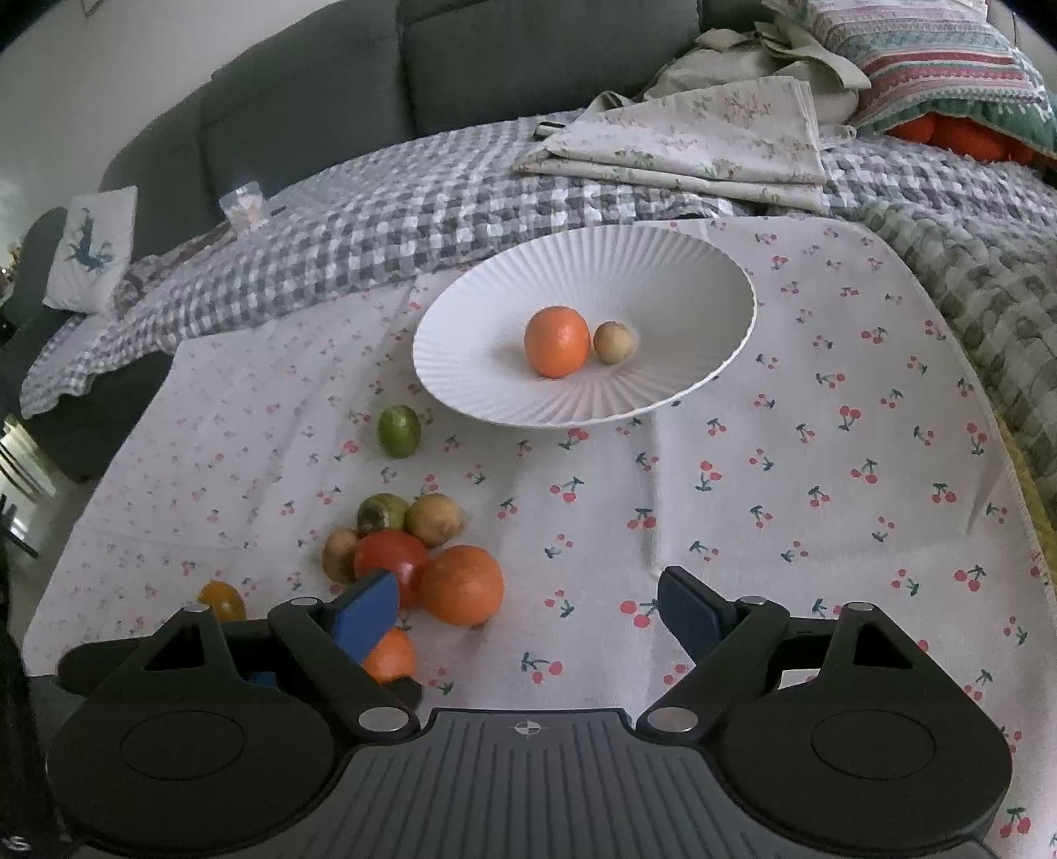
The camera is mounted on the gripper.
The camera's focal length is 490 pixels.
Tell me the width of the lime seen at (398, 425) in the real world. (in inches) 1in.
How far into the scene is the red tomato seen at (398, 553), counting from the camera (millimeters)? 219mm.
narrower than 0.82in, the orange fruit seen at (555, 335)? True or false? False.
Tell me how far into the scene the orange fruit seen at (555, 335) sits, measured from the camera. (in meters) 0.28m.
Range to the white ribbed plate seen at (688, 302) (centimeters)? 30cm.
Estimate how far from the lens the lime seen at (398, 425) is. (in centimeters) 29cm.
